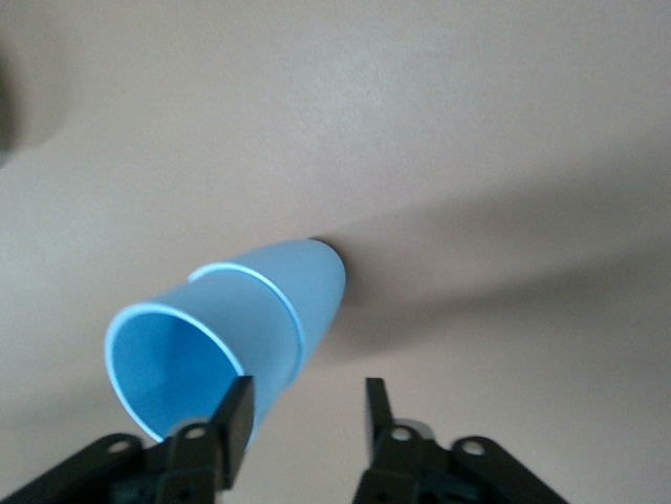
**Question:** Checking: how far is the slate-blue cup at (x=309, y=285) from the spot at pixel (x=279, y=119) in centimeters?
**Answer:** Approx. 13.3 centimetres.

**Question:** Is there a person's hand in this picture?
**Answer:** No, there isn't.

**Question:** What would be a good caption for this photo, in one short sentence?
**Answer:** Light blue cups nested together on a pale surface near a gripper.

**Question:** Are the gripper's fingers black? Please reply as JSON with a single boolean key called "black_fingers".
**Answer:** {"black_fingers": true}

